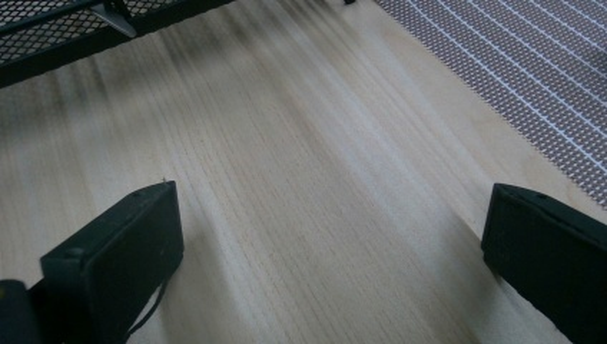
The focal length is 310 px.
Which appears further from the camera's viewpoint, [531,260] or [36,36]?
[36,36]

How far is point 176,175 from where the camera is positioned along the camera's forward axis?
0.360 ft

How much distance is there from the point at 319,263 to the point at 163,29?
0.126 m

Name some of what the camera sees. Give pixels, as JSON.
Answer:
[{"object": "black wire caddy", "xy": [65, 33]}]

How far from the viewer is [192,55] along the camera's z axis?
5.34 inches

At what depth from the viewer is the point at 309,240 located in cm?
9.8

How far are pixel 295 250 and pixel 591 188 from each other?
0.331ft

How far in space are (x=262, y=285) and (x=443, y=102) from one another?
9.5cm

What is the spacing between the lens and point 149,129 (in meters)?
0.119

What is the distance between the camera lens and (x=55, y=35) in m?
0.134

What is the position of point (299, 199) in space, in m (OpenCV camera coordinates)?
(-0.001, 0.009, 0.104)

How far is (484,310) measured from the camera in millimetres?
88

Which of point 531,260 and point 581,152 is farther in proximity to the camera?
point 581,152

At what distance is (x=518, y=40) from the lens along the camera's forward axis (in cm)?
13.5

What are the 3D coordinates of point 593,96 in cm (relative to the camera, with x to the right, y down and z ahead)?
(11.3, -2.9, 12.1)

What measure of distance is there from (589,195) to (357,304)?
8.7 cm

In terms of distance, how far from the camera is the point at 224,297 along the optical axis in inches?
3.60
